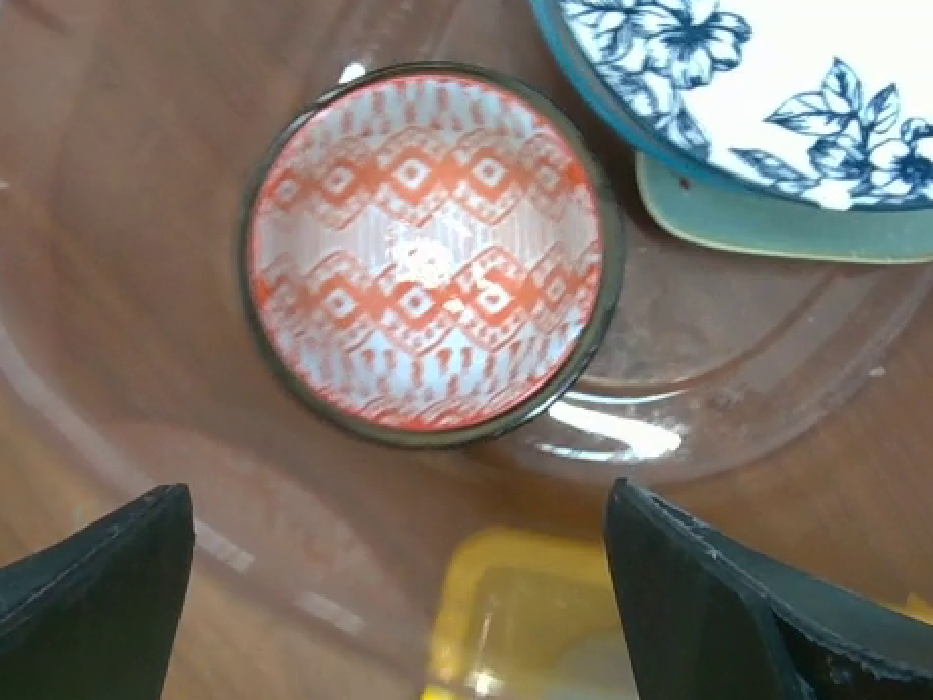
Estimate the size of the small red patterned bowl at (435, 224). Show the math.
Physical size ≈ 12.7 cm
Opposite edges: (432, 63), (432, 447)
Apparent size = 447 - 63 = 384 px
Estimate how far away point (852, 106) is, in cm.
24.5
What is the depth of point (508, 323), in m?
0.304
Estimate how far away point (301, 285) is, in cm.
29.3
